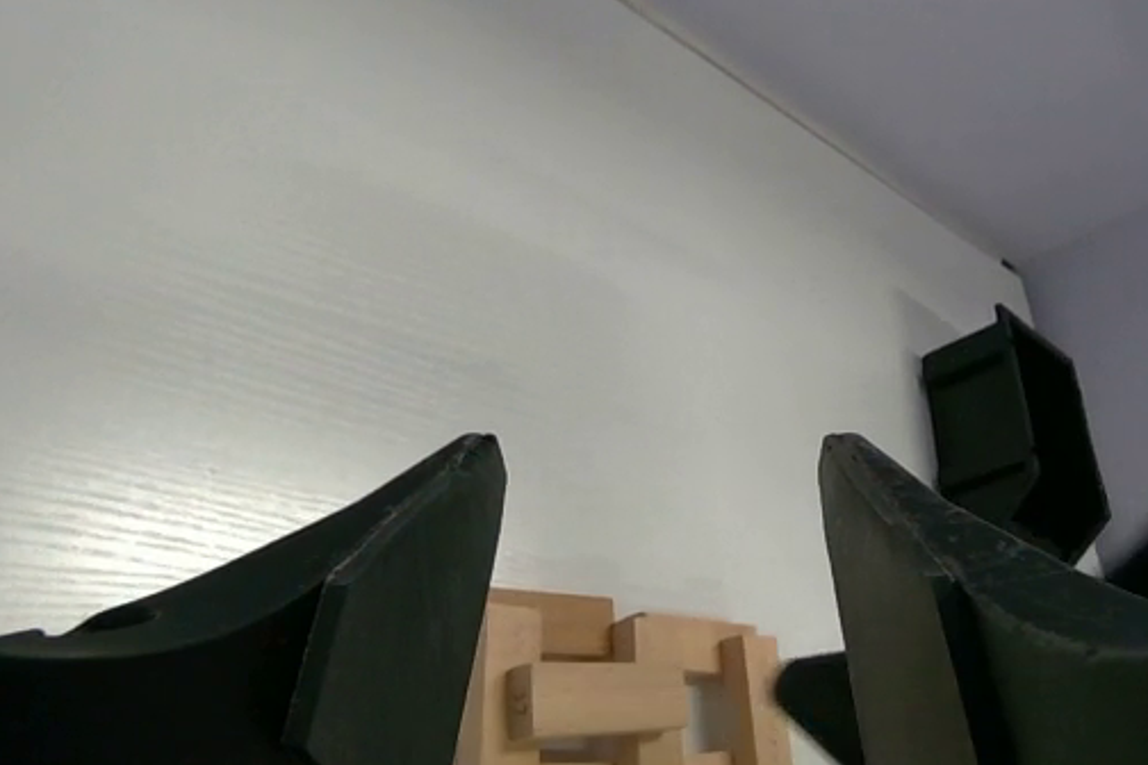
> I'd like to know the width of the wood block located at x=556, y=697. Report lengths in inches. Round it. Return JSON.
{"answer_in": 1}
